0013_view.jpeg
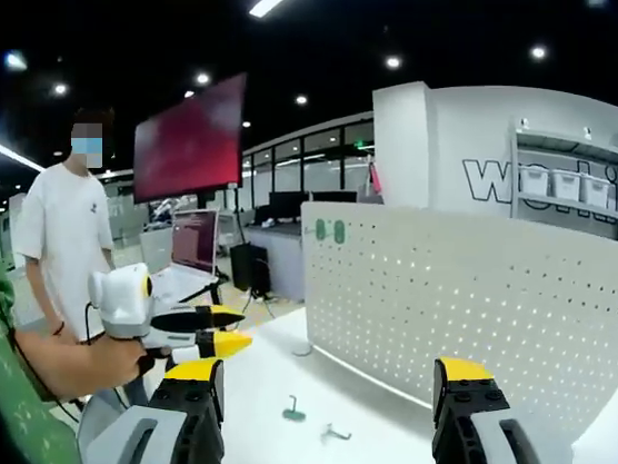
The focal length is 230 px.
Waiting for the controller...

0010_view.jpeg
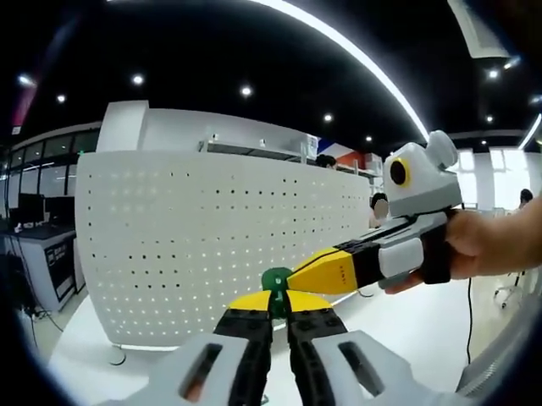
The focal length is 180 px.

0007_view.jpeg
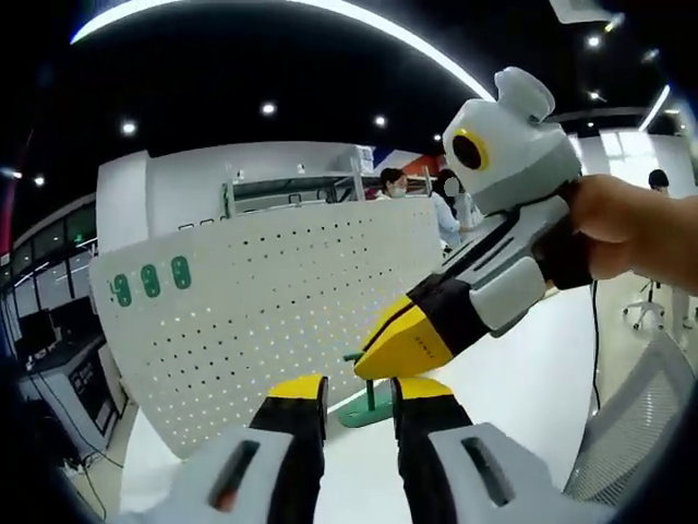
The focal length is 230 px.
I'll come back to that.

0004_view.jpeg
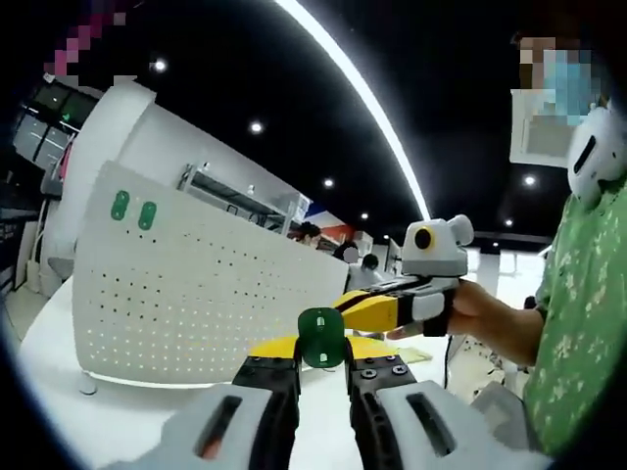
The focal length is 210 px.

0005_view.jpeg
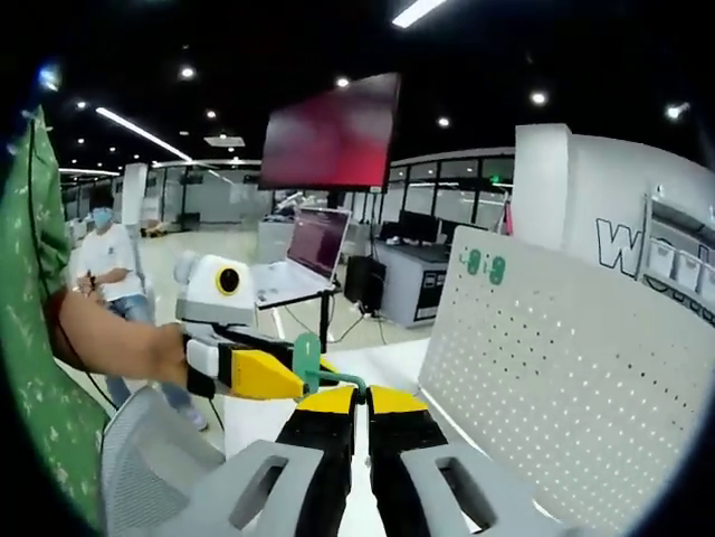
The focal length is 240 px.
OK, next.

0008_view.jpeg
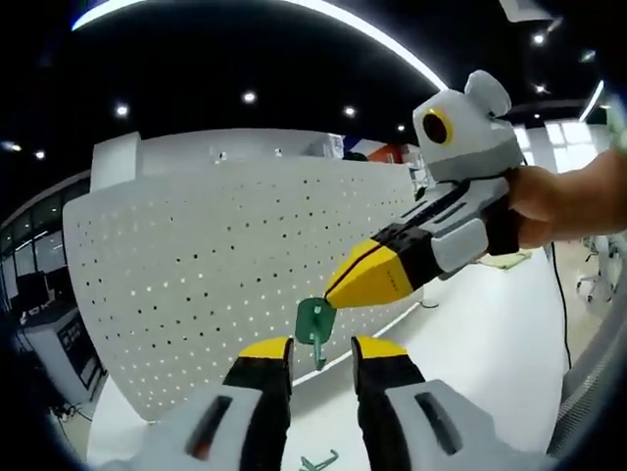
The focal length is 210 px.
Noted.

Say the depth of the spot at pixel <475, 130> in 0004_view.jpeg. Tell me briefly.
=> Roughly 1.75 meters.
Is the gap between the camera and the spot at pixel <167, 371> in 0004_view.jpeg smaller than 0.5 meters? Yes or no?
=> yes
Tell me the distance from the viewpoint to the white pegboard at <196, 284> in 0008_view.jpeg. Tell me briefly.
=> It's about 0.23 meters away.
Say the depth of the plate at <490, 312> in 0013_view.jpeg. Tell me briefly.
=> Estimated at 0.24 meters.
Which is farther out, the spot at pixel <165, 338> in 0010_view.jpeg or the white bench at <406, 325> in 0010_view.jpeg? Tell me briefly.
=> The white bench at <406, 325> in 0010_view.jpeg is deeper.
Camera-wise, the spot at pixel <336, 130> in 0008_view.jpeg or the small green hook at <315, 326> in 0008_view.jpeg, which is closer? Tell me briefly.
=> It's the small green hook at <315, 326> in 0008_view.jpeg.
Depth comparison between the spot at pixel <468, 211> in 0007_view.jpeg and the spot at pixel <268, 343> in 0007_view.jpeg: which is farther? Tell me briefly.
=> The more distant is the spot at pixel <468, 211> in 0007_view.jpeg.
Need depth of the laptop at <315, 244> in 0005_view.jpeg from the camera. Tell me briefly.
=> It's about 0.82 meters away.
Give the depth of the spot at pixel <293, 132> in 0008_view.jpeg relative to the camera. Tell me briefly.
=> It's 3.06 meters away.
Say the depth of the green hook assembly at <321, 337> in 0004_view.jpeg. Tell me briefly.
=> Close to 0.10 meters.
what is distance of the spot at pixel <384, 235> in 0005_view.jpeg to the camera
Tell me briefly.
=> It's about 2.92 meters away.
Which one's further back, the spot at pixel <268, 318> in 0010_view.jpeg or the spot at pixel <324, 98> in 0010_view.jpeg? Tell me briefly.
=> The spot at pixel <324, 98> in 0010_view.jpeg lies farther out.
